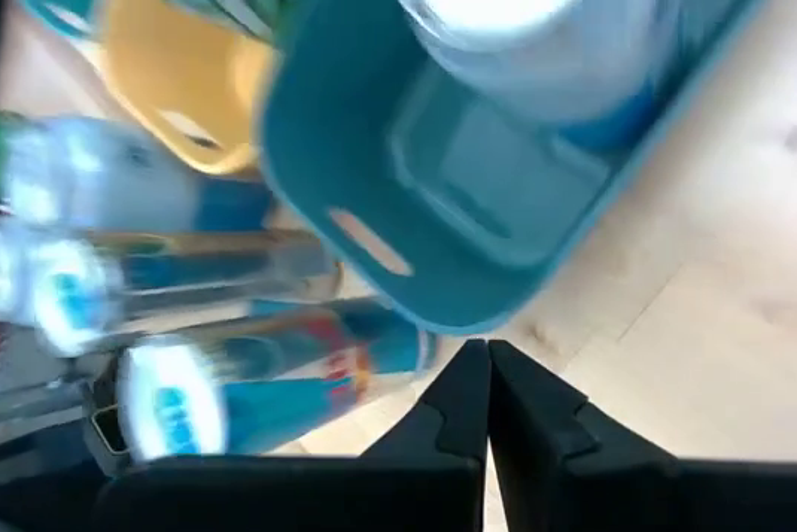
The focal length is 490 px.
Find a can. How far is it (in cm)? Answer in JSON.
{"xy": [233, 385], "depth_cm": 15.3}
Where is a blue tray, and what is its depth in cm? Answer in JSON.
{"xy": [455, 200], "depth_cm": 24.2}
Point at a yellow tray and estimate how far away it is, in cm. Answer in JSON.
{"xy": [186, 72], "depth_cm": 26.6}
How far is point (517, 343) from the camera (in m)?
0.236
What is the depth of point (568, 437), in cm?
6.3
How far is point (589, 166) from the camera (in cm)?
21.0
